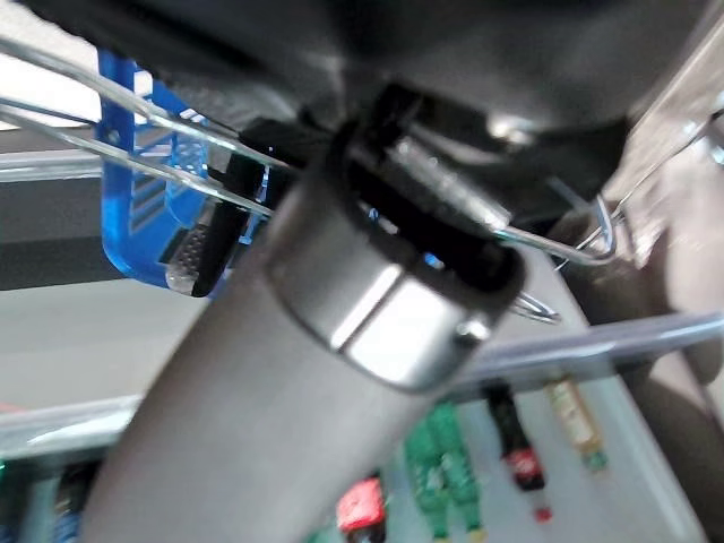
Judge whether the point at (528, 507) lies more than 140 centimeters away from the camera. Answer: no
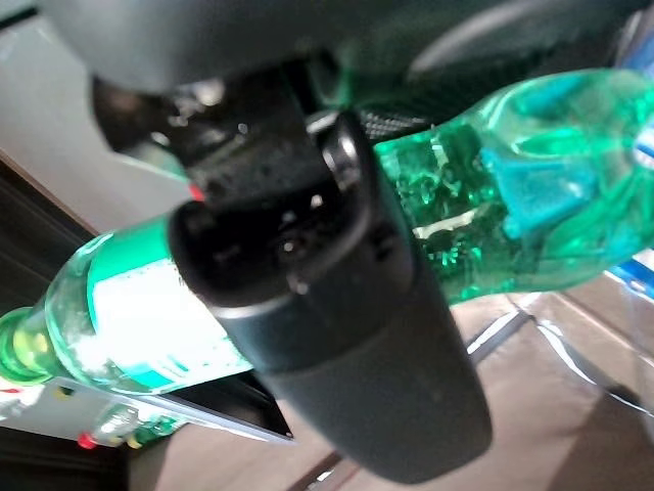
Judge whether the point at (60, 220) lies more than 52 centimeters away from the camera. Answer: yes
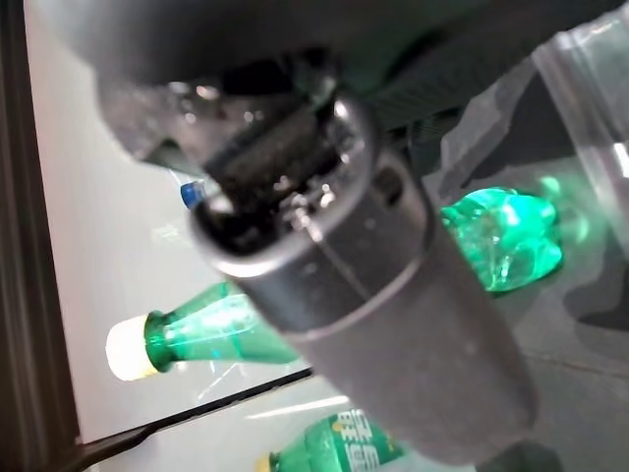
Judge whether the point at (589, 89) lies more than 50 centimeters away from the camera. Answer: no
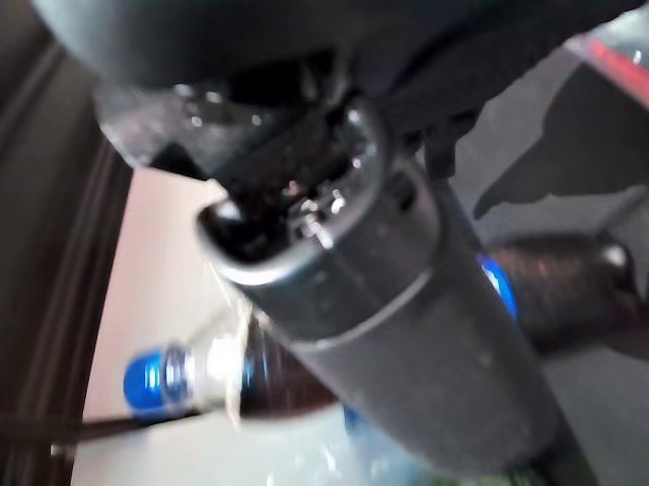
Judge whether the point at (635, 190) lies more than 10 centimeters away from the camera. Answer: yes
